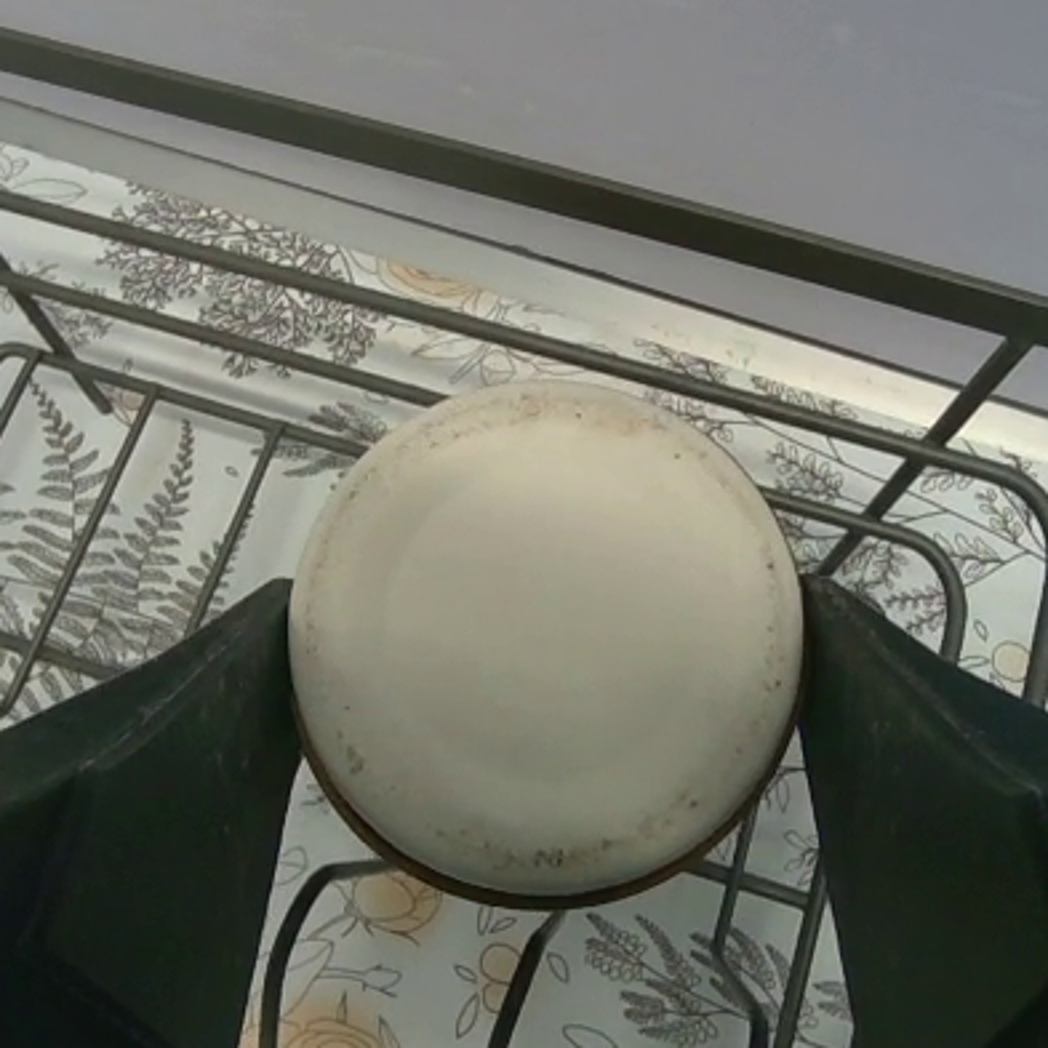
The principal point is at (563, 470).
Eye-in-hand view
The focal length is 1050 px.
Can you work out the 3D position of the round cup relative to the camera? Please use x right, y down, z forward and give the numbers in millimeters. (-2, 19, 116)
